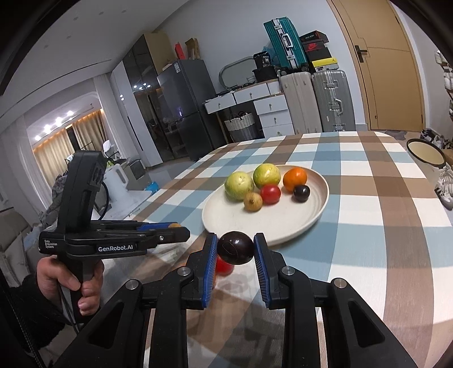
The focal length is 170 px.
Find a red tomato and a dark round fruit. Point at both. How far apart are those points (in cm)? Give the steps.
Red tomato: at (271, 193), depth ~ 27.2 cm
Dark round fruit: at (235, 247), depth ~ 11.7 cm
Offset in the image plane ~ 7.0 cm
Depth offset = 27.2 - 11.7 = 15.5 cm
Total distance = sqrt(offset in the image plane**2 + depth offset**2) = sqrt(7.0**2 + 15.5**2) = 17.0 cm
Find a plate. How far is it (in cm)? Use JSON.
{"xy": [285, 220], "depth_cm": 24.1}
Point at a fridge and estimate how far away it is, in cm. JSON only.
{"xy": [186, 85], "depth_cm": 222.7}
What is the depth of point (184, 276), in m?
0.07
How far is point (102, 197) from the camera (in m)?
1.10
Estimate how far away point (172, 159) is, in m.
3.50
